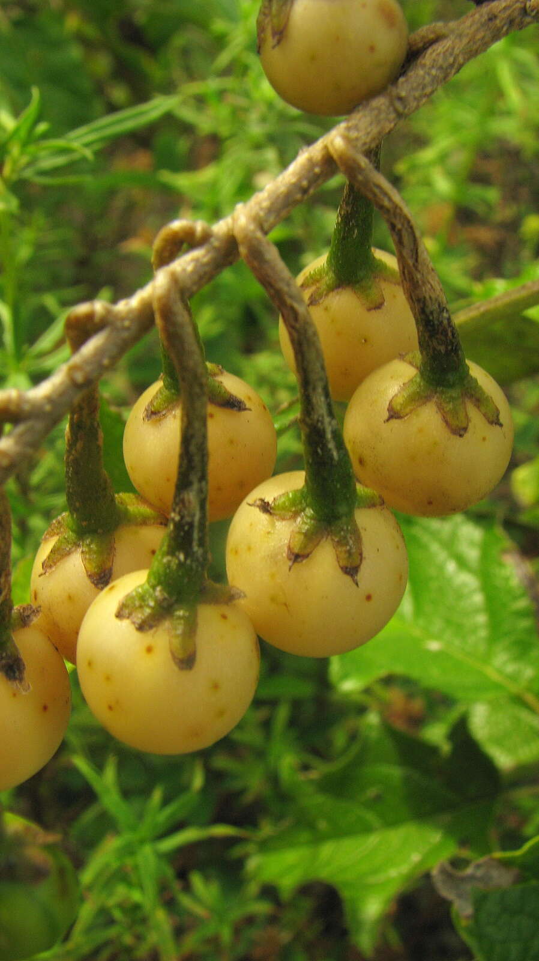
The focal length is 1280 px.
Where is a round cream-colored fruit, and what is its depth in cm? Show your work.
Position in the image: (156, 679)
Endpoints: (77, 657), (254, 692)
Span in the image = √((254 − 77)² + (692 − 657)²) = 180 px
True span ≈ 1.3 cm
Distance = focal length × true span ÷ span in the image = 1280 × 1.3 ÷ 180 = 9.2 cm
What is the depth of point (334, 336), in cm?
10.4
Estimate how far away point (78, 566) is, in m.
0.10
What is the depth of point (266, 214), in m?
0.09
